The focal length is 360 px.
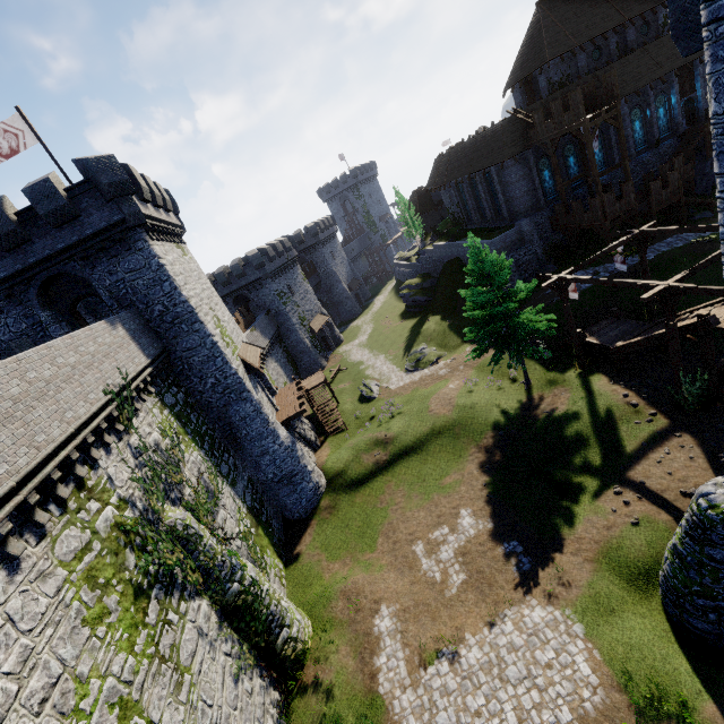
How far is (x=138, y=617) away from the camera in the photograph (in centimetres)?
1014

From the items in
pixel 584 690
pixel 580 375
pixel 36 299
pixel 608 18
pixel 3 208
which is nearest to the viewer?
pixel 584 690

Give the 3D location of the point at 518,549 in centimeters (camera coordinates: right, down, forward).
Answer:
(697, 832, 1609)

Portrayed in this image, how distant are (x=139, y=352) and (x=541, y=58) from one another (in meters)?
44.8

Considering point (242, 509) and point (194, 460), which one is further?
point (242, 509)

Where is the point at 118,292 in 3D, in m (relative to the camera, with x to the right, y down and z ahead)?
(-12.98, -3.71, 19.28)

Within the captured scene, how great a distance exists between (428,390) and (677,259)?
21828 mm

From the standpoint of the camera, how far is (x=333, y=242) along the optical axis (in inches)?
2630

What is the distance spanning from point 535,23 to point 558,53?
5.02 m

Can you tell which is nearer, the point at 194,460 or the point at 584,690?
the point at 584,690

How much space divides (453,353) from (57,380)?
31.0 metres

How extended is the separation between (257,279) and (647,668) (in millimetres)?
44045

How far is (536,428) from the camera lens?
2139 centimetres

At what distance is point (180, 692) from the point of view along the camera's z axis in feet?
33.2

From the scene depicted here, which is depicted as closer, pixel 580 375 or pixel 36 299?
pixel 36 299

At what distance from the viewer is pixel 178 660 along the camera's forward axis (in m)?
10.6

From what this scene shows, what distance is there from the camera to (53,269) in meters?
18.3

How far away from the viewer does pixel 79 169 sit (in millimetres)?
17203

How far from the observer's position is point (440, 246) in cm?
4553

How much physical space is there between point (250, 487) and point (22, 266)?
16511mm

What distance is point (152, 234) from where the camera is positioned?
803 inches

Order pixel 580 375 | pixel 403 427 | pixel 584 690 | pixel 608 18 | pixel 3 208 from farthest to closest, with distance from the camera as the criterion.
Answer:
pixel 608 18, pixel 403 427, pixel 580 375, pixel 3 208, pixel 584 690

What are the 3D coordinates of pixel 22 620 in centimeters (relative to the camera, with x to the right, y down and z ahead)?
(-704, 535, 749)
